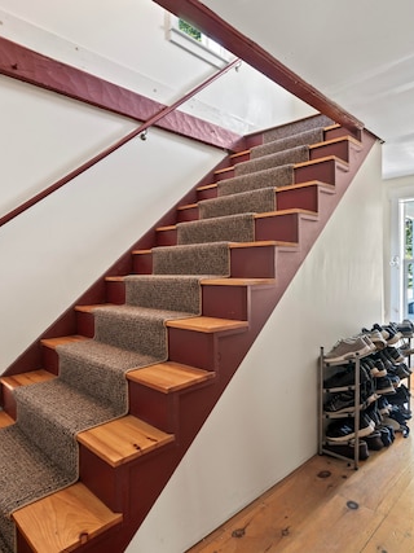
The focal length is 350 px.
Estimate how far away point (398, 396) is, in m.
2.40
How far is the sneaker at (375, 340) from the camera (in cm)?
211.5
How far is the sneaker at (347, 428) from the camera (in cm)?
200.6
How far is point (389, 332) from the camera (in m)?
2.34
